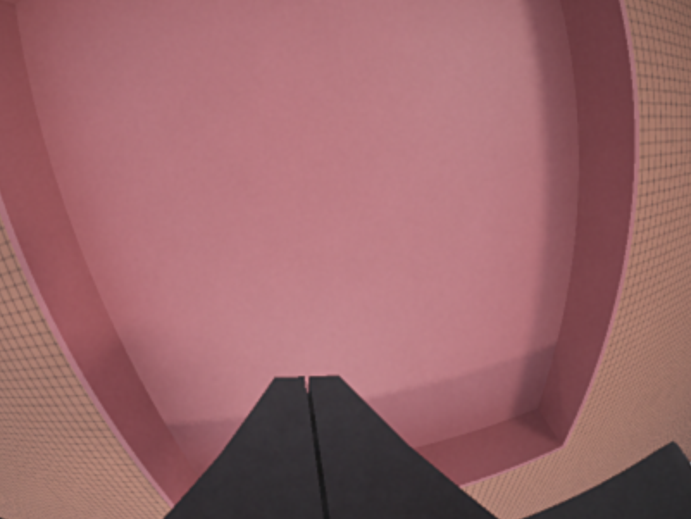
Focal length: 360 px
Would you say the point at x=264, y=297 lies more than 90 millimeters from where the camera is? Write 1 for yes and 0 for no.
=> 1
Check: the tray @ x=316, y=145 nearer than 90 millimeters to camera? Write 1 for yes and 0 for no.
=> 0
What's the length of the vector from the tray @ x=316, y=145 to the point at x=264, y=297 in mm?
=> 71 millimeters.
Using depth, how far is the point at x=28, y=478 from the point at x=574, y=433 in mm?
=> 524 millimeters.
